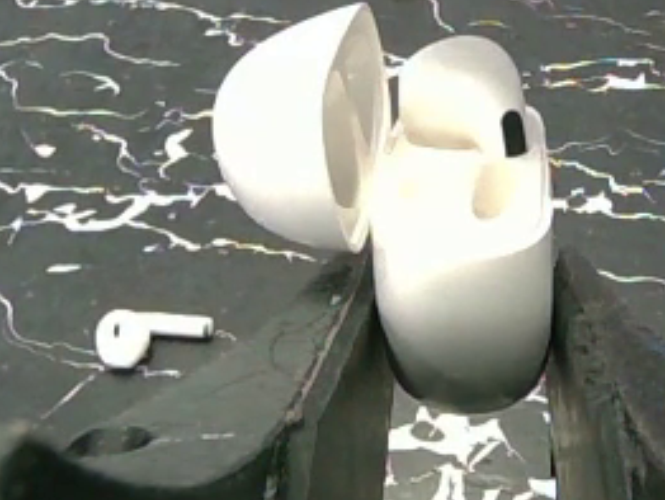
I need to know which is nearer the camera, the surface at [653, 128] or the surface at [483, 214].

the surface at [483, 214]

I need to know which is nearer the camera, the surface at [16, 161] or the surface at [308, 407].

the surface at [308, 407]

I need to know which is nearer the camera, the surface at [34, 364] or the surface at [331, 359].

the surface at [331, 359]

